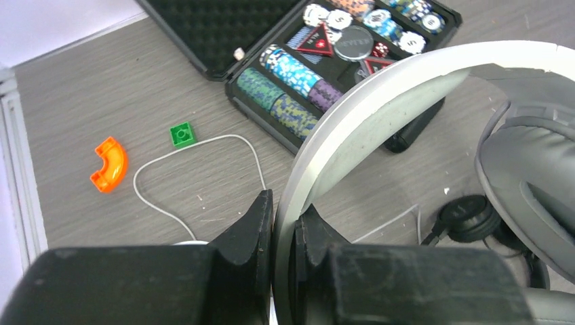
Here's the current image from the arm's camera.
Toward the poker-chip case seen at (212, 27), the green brick seen at (184, 139) must move in the image in this vertical direction: up.
Carrying the bulky white-grey headphones to the green brick seen at (184, 139) means a horizontal move to the left in the frame.
Pushing the poker-chip case seen at (212, 27) to the bulky white-grey headphones moves it, in depth from the camera, closer
Measured against the poker-chip case seen at (212, 27), the bulky white-grey headphones falls to the right in the image.
Along the image's vertical axis, the poker-chip case seen at (212, 27) is displaced from the bulky white-grey headphones in this direction: up.
